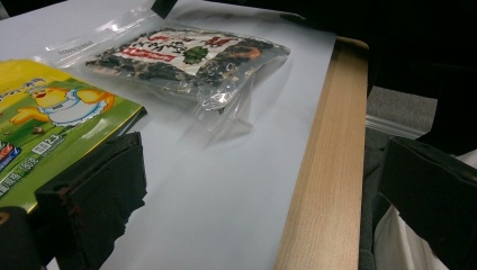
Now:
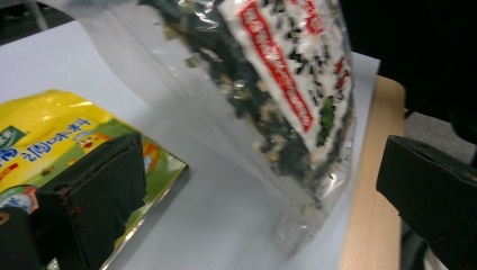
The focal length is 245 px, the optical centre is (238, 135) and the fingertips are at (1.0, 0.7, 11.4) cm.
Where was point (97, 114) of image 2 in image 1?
[54, 75]
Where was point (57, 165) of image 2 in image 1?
[7, 112]
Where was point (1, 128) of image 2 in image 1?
out of view
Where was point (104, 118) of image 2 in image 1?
[61, 78]
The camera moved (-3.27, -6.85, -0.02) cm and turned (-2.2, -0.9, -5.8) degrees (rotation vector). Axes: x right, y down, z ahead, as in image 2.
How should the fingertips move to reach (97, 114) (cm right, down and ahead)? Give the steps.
Same point in image 1: (54, 75)
Lens distortion: small
With the camera's turn undone = (54, 75) rotated by (2.2, 0.9, 5.8) degrees = (65, 48)
Disparity in y = 48 − 114 = -66 px
Pixels from centre = 48 − 135 = -87 px
Depth = (focal length × move down − pixels from centre × move ahead) / disparity = (245 × (-6.85) − (-87) × (-0.02)) / (-66) = (-1678.25 − 1.74) / (-66) = -1679.99 / (-66) = 25.5 cm
Right of the camera = (x − centre x) × depth / focal length = (97 − 238) × 25.5 / 245 = -14.7 cm
Down from the camera = (y − centre y) × depth / focal length = (114 − 135) × 25.5 / 245 = -2.2 cm
Offset = (right, down, depth) − fingertips = (-14.7, -2.2, 25.5) − (1.0, 0.7, 11.4) = (-15.7, -2.9, 14.1) cm
Between the fingers? no
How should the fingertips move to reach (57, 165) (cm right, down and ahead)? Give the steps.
Same point in image 1: (7, 112)
Lens distortion: small
With the camera's turn undone = (7, 112) rotated by (2.2, 0.9, 5.8) degrees = (17, 80)
Disparity in y = 80 − 165 = -85 px
Pixels from centre = 80 − 135 = -55 px
Depth = (focal length × move down − pixels from centre × move ahead) / disparity = (245 × (-6.85) − (-55) × (-0.02)) / (-85) = (-1678.25 − 1.1) / (-85) = -1679.35 / (-85) = 19.8 cm
Right of the camera ≈ -14.8 cm
Down from the camera ≈ 2.5 cm
Offset = (right, down, depth) − fingertips = (-14.8, 2.5, 19.8) − (1.0, 0.7, 11.4) = (-15.8, 1.8, 8.4) cm
Between the fingers? no
